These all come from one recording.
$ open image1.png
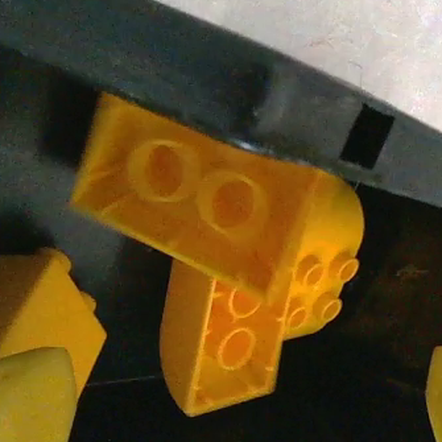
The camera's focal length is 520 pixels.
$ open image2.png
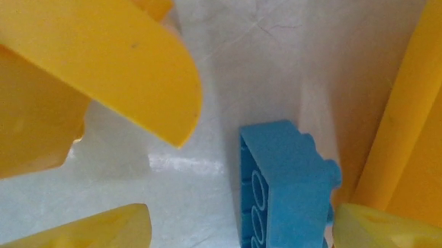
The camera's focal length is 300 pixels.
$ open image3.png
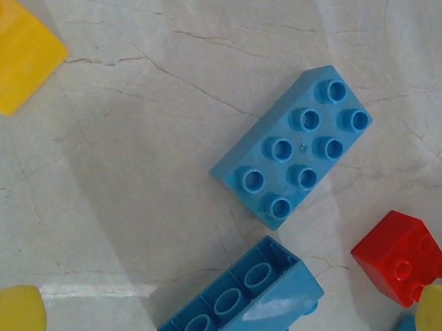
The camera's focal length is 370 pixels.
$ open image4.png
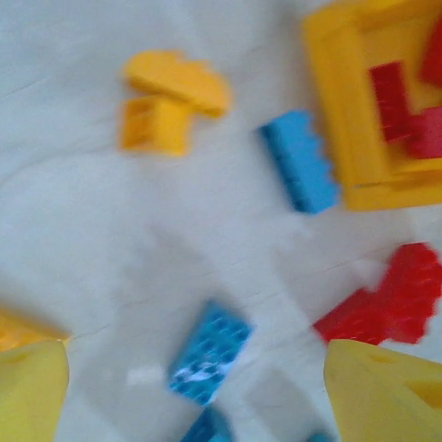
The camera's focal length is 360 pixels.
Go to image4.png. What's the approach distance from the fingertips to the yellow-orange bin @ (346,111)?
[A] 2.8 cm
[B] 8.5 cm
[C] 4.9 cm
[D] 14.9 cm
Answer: [D]
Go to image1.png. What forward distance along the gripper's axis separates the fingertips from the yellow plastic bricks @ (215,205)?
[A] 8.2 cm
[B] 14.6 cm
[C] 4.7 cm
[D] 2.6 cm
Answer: [D]
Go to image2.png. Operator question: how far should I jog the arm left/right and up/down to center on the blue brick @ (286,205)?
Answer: Right: 1.2 cm and up: 1.2 cm
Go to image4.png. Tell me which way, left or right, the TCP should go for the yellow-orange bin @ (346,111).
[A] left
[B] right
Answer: [B]
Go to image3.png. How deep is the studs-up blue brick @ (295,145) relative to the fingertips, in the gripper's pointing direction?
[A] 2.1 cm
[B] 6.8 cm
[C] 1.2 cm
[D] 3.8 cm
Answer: [B]
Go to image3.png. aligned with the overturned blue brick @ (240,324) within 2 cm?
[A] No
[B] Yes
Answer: [A]
